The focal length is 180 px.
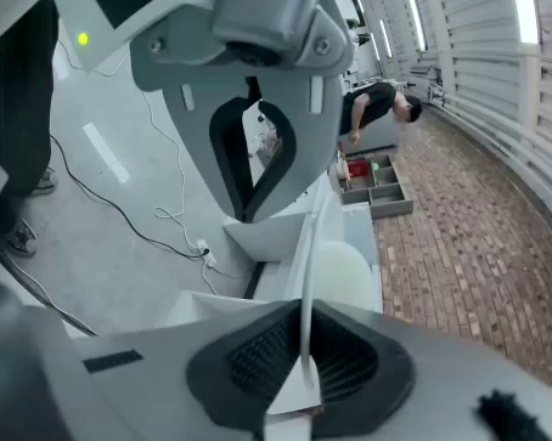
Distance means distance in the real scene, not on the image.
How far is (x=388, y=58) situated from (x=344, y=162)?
4.615 m

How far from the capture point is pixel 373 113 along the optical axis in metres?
1.219

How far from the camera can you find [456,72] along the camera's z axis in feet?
5.271

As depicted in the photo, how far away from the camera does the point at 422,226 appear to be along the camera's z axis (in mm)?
1095

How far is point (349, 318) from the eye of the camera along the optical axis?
0.075 m

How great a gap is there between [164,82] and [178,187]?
1.093 m

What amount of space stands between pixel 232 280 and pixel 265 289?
0.797 feet

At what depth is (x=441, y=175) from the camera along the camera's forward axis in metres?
1.304

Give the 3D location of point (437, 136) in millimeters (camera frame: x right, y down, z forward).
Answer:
(2159, -1137, 1766)

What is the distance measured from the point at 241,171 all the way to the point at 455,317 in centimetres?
119.4

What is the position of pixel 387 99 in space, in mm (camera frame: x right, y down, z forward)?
(840, -953, 1089)

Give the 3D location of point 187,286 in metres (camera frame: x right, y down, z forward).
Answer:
(-0.501, 0.369, 0.993)

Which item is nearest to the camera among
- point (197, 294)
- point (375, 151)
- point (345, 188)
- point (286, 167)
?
point (286, 167)

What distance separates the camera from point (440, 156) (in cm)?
149.2

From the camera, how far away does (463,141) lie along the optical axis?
1.457 meters

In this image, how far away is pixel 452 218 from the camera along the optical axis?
3.249ft

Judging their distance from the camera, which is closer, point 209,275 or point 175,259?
point 175,259

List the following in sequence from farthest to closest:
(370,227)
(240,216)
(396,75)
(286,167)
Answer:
(396,75) > (370,227) > (240,216) > (286,167)

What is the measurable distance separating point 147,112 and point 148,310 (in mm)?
1020

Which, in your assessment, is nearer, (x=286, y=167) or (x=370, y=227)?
(x=286, y=167)

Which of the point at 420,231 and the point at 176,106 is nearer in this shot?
the point at 176,106

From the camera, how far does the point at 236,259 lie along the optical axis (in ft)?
4.376

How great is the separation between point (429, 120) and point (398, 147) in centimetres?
120.8
